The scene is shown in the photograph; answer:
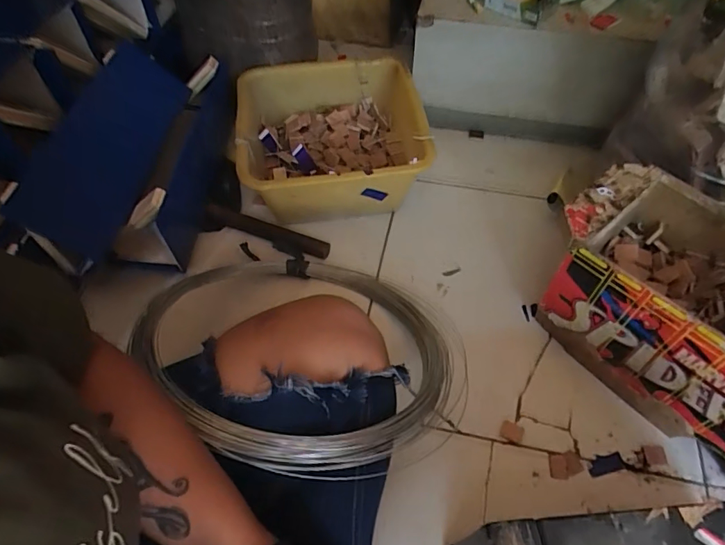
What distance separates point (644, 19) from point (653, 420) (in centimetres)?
55.6

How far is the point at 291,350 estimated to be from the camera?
1.386 feet

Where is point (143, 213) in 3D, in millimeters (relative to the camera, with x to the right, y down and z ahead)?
(-274, -74, 582)

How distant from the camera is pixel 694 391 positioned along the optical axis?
0.47 meters

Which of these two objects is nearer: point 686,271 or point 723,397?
point 723,397

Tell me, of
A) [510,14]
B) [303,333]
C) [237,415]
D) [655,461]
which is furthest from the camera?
[510,14]

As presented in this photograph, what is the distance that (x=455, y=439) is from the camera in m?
0.54

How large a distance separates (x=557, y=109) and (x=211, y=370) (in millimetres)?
653

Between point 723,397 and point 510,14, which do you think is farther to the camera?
point 510,14

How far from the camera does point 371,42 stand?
95.4 centimetres

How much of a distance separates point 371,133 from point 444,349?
37.4cm

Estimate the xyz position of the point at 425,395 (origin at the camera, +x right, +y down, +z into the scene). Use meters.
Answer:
(0.064, 0.124, 0.470)

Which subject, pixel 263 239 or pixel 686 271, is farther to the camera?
pixel 263 239

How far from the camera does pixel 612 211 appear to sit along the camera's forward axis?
1.638ft

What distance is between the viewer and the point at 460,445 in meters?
0.54

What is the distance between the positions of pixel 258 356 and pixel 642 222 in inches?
19.22

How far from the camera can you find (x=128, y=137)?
695mm

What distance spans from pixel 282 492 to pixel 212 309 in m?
0.34

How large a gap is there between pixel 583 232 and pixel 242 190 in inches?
19.26

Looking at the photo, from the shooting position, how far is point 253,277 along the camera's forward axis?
0.64 metres

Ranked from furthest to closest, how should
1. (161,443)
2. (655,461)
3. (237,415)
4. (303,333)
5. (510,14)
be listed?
(510,14)
(655,461)
(303,333)
(237,415)
(161,443)

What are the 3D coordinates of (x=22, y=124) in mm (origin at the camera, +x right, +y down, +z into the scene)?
(-403, -176, 551)

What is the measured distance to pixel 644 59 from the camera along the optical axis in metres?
0.60
